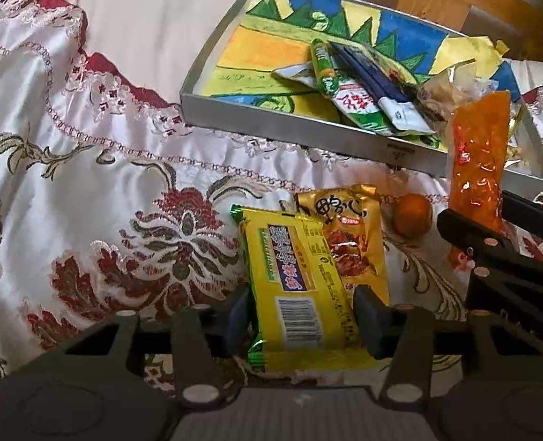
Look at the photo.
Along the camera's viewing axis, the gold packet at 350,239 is 222 millimeters out.
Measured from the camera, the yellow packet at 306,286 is 154 millimeters away.
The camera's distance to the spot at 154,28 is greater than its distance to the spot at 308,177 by 48 millimeters.
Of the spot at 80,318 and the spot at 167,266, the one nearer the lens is the spot at 80,318.
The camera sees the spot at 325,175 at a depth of 265 millimeters.
